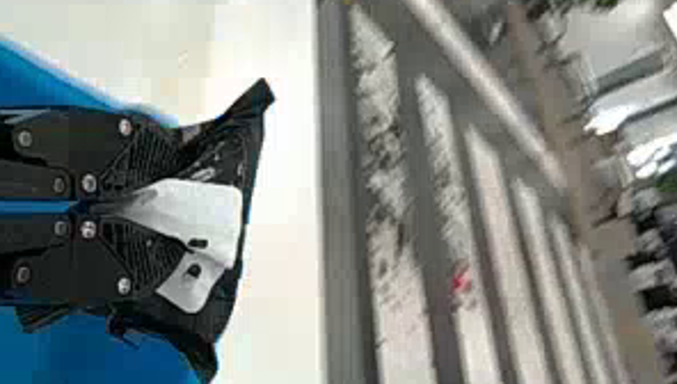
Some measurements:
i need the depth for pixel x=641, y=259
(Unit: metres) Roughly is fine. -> About 6.50 metres
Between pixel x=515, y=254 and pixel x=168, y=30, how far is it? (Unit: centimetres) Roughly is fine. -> About 364 centimetres
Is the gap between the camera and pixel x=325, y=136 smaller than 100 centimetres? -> Nope
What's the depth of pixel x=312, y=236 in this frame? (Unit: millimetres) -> About 504 millimetres
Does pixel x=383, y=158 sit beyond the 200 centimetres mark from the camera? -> Yep
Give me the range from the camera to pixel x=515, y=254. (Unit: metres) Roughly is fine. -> About 3.71 metres
